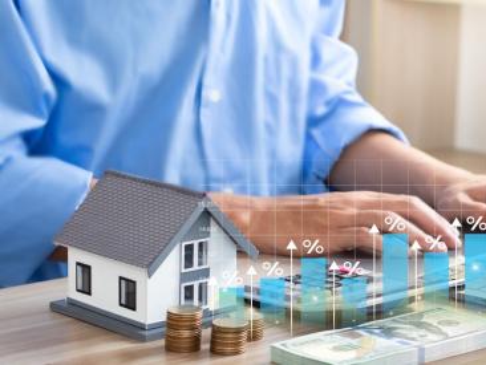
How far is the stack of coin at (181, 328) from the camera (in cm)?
97.6
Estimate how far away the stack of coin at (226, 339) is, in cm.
97.5
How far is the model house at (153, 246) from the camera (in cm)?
102.0
